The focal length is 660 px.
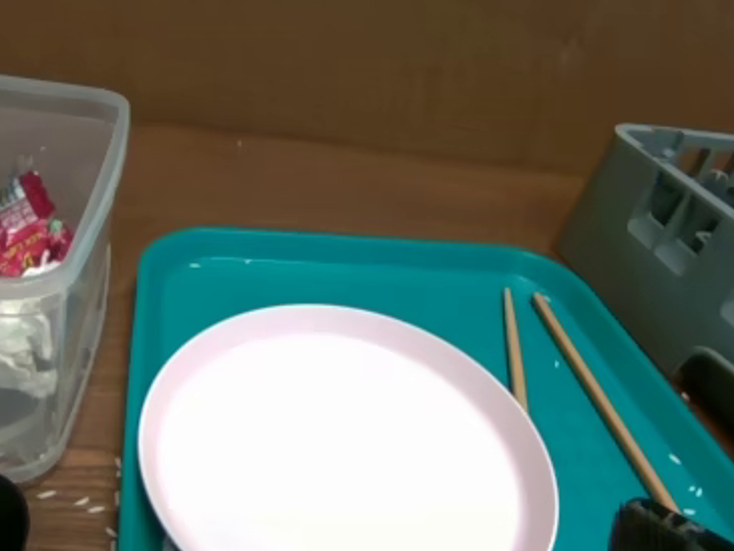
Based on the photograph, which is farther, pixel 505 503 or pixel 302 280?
pixel 302 280

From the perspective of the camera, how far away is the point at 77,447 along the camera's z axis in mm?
279

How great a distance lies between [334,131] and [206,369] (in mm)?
356

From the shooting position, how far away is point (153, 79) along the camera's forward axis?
56.0 cm

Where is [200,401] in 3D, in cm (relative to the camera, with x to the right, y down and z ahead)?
(-7.9, 6.0, 30.3)

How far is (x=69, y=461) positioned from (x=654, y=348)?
0.362 m

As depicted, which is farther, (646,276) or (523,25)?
(523,25)

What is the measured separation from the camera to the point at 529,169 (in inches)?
26.70

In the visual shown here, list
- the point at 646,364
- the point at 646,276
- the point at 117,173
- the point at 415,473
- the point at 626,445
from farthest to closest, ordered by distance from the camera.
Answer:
the point at 646,276 → the point at 646,364 → the point at 626,445 → the point at 415,473 → the point at 117,173

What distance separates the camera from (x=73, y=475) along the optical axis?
0.874ft

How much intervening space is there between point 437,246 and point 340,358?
143 millimetres

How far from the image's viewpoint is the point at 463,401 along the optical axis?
345 mm

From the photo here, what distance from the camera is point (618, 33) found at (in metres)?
0.617

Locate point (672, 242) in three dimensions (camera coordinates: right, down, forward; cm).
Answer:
(19.6, -2.1, 44.4)

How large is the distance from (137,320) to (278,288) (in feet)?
0.326

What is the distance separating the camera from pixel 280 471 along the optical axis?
289 millimetres

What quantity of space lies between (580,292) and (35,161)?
0.357 meters

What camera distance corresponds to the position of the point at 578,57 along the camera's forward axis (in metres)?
0.622

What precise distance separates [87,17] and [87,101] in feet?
0.790

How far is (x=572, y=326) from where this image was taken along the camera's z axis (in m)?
0.448

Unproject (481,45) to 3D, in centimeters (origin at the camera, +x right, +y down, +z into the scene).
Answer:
(10.0, -20.4, 59.8)

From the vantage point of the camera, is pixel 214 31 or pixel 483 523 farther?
pixel 214 31

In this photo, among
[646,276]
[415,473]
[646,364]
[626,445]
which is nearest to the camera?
[415,473]
